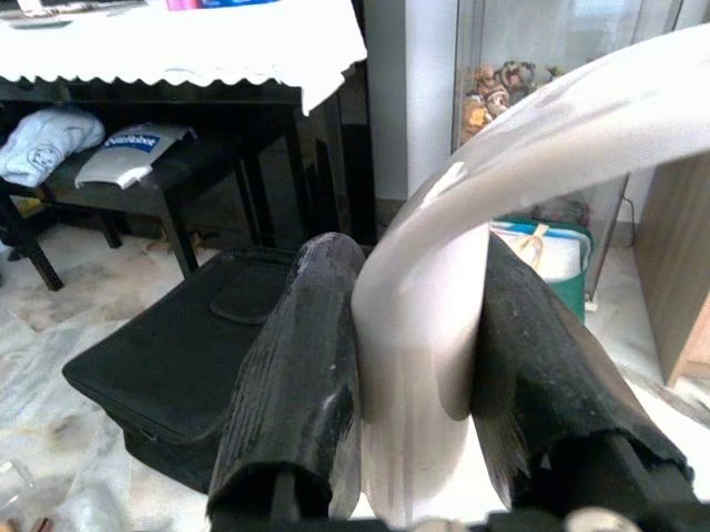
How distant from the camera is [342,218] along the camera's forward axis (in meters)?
1.000

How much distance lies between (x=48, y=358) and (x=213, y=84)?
86.6 centimetres

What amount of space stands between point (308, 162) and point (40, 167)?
0.601 meters

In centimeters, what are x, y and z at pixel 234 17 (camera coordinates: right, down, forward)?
(-18.8, -39.4, 73.4)

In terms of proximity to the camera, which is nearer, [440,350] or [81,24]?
[440,350]

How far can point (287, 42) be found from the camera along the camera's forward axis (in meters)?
0.708

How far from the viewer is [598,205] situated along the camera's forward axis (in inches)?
39.53

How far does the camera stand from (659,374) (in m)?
0.937

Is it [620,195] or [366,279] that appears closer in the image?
[366,279]

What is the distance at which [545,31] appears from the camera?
1.040 meters

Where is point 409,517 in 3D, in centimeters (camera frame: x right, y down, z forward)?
(1.2, 5.0, 8.8)

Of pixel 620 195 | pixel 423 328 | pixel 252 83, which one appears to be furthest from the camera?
pixel 620 195

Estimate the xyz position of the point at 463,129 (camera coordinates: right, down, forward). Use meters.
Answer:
(0.257, -0.298, 1.032)

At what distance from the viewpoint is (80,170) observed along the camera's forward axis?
0.993 m

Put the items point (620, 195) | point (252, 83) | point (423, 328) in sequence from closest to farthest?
point (423, 328) < point (252, 83) < point (620, 195)

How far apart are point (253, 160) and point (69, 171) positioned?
40.3cm

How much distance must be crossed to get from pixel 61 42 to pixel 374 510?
109.2 cm

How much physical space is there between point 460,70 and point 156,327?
2.777ft

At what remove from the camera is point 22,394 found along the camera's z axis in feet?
3.561

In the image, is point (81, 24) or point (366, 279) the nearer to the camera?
point (366, 279)

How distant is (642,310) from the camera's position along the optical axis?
1.079 metres

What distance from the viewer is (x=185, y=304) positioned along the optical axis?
0.937m
